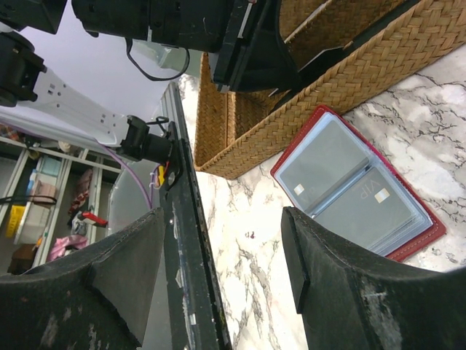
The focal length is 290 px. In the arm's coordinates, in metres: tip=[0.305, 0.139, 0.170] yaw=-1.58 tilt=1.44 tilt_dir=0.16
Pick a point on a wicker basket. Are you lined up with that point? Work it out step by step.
Wicker basket: at (431, 29)
Going straight down, the gripper lands at: (379, 255)
Error right in the image ≈ 0.100 m
Error up in the image ≈ 0.139 m
Image right, in the arm's axes = (cos(yaw), sin(yaw)) = (cos(-1.58), sin(-1.58)) = (-0.009, -1.000)
Image up, in the arm's axes = (-sin(yaw), cos(yaw)) = (1.000, -0.009)
Move = error right × image right + error up × image up = 0.100 × (-0.009, -1.000) + 0.139 × (1.000, -0.009) = (0.138, -0.101) m
Target = tip + move = (0.305, 0.139) + (0.138, -0.101) = (0.443, 0.038) m
Distance to move = √(0.138² + (-0.101)²) = 0.171 m
Lined up (within 0.02 m)? 0.171 ≥ 0.02, so no
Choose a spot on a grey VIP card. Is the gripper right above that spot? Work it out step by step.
Grey VIP card: at (369, 211)
Going straight down, the gripper lands at: (379, 255)
Error right in the image ≈ 0.008 m (measured parallel to the ground, though from here the point appears left of the landing spot)
Error up in the image ≈ 0.033 m
Image right, in the arm's axes = (cos(yaw), sin(yaw)) = (cos(-1.58), sin(-1.58)) = (-0.009, -1.000)
Image up, in the arm's axes = (-sin(yaw), cos(yaw)) = (1.000, -0.009)
Move = error right × image right + error up × image up = 0.008 × (-0.009, -1.000) + 0.033 × (1.000, -0.009) = (0.033, -0.008) m
Target = tip + move = (0.305, 0.139) + (0.033, -0.008) = (0.338, 0.131) m
Distance to move = √(0.033² + (-0.008)²) = 0.034 m
Lined up (within 0.02 m)? 0.034 ≥ 0.02, so no
